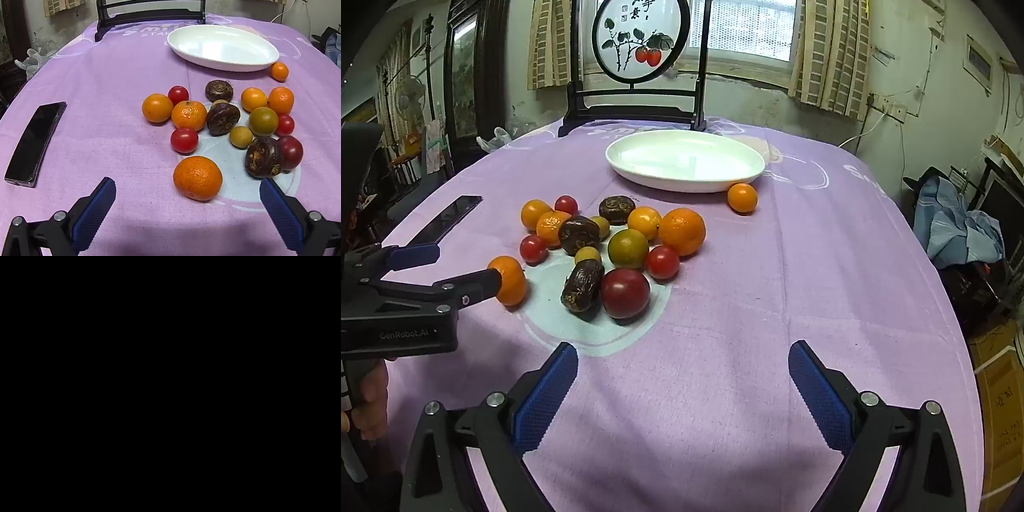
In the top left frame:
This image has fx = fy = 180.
Input: Can you estimate how far the purple cloth at <121, 79> is from the round orange mandarin at <197, 178>?
A: 23.7 centimeters
B: 4.0 centimeters
C: 7.2 centimeters
D: 13.1 centimeters
Output: A
Input: how far away is the fruits at <218, 125> from the camera in this shot
A: 19.8 centimeters
B: 28.1 centimeters
Output: A
Input: need width of the round orange mandarin at <197, 178>
A: 2.1 centimeters
B: 1.0 centimeters
C: 4.3 centimeters
Output: C
Input: The purple cloth at <121, 79> or the round orange mandarin at <197, 178>: which one is farther away from the camera?
A: the round orange mandarin
B: the purple cloth
Output: B
